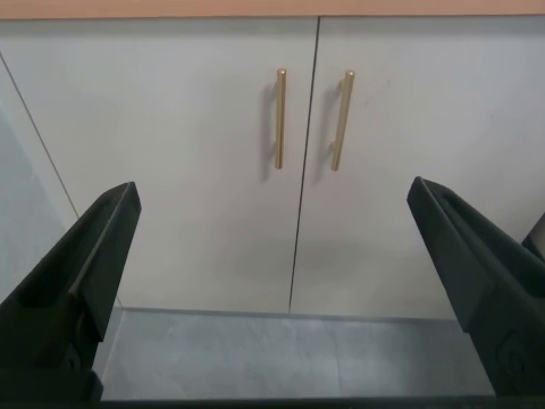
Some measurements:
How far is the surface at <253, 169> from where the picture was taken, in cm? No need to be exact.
54 centimeters
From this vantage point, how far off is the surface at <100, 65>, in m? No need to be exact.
0.43 meters
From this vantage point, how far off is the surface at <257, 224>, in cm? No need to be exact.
62 centimeters
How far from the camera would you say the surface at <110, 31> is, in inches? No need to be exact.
16 inches
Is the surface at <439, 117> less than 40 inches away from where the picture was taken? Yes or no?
Yes
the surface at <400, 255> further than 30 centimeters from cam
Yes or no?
Yes
